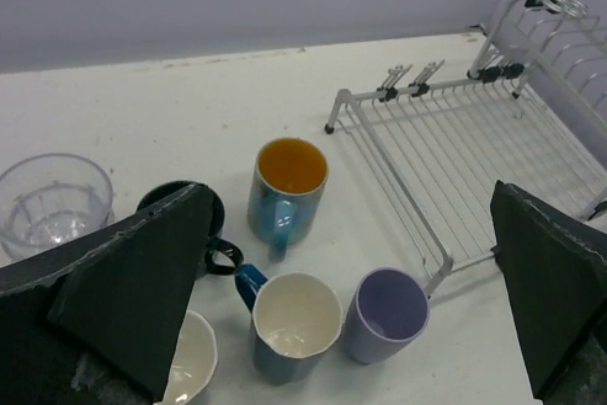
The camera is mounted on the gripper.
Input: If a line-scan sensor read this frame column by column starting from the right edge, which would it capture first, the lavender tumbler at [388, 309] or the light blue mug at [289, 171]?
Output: the lavender tumbler
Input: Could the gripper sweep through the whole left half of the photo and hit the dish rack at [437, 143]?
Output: no
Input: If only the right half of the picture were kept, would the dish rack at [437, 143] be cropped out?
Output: no
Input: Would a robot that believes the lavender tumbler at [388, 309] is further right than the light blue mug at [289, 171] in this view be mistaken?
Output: no
